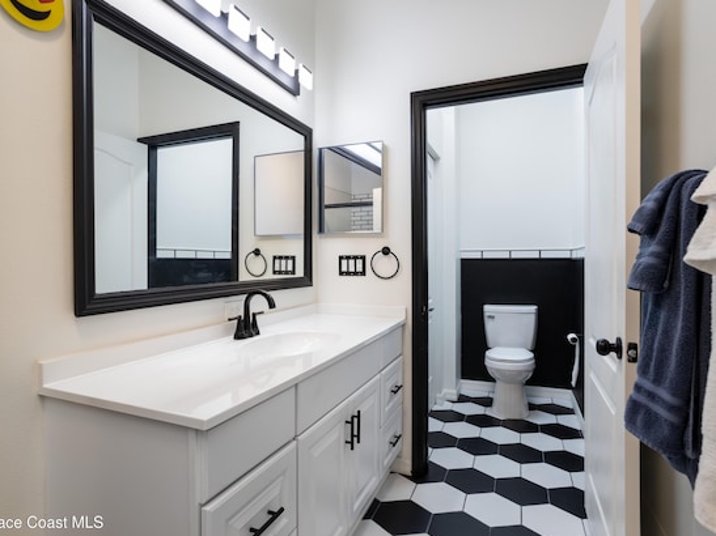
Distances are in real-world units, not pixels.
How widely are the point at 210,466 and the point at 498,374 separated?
2.49m

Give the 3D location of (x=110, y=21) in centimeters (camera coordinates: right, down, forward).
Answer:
(-73, -72, 116)

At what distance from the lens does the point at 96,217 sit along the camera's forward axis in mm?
1117

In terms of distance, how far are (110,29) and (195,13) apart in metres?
0.38

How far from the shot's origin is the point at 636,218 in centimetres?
94

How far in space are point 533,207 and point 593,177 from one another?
1848 millimetres

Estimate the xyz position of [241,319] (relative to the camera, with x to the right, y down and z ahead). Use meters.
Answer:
(-0.47, 0.21, 1.61)

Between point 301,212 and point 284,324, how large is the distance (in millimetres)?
641

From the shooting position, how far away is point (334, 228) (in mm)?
2280

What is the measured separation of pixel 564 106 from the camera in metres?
3.28

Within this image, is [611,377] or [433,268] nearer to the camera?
[611,377]

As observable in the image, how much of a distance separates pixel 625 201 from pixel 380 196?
1.24 m

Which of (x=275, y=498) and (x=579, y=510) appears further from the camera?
(x=579, y=510)

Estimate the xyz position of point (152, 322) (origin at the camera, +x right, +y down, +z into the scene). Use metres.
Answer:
(-0.67, 0.18, 1.30)

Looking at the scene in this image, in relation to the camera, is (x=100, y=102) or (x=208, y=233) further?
(x=208, y=233)

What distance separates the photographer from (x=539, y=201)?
11.0 ft

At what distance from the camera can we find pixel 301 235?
220cm

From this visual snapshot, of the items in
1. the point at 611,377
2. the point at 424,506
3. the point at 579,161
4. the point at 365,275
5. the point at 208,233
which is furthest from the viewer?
the point at 579,161

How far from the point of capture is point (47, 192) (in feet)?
3.29

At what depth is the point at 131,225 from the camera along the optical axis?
48.9 inches

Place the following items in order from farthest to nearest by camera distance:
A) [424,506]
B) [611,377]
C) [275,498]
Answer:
[424,506], [611,377], [275,498]

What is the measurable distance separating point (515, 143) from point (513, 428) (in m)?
2.24

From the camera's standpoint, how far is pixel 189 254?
1.47 meters
